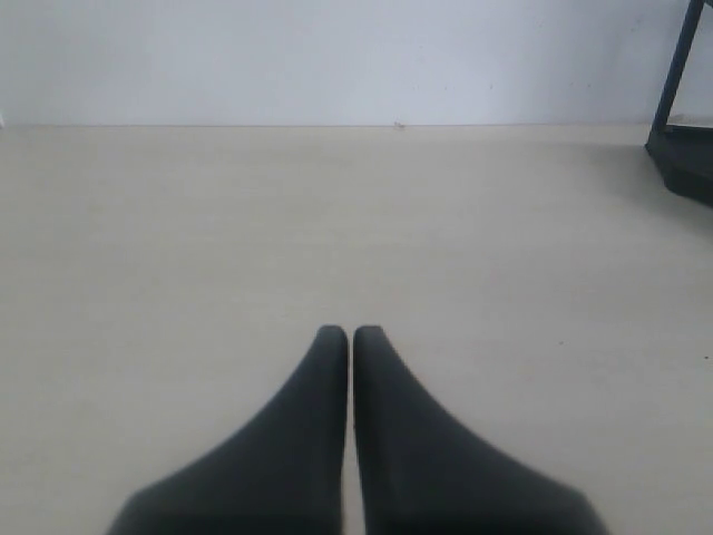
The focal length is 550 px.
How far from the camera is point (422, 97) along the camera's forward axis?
2.195 ft

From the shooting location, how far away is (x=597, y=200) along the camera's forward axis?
20.57 inches

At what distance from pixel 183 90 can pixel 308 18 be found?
0.586ft

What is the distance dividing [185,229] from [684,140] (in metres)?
0.512

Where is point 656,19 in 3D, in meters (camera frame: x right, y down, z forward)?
(0.328, -0.242, 0.601)

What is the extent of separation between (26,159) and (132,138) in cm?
11.4

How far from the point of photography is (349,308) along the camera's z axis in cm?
40.3

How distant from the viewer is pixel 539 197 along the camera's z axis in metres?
0.529

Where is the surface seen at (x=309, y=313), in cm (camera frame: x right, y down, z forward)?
(-3.3, 5.2, 39.9)

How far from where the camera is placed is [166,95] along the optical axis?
67.5 centimetres

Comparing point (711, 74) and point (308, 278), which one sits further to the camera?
point (711, 74)

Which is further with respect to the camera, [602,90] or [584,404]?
[602,90]

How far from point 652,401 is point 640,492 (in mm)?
64

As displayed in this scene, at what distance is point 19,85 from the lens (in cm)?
67.8

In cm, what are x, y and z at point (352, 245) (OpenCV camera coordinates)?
(-0.2, 0.3, 46.8)

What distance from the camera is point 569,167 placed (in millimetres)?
580

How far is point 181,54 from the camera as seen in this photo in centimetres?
64.3

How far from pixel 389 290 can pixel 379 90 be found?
33.1 centimetres

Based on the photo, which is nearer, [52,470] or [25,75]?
[52,470]

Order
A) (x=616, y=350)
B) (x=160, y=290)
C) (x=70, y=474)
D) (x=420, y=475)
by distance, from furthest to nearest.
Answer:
1. (x=160, y=290)
2. (x=616, y=350)
3. (x=70, y=474)
4. (x=420, y=475)

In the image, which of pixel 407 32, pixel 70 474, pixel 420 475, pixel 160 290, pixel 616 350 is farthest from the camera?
pixel 407 32

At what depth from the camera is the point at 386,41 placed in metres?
0.629

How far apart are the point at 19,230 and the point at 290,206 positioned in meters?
0.244
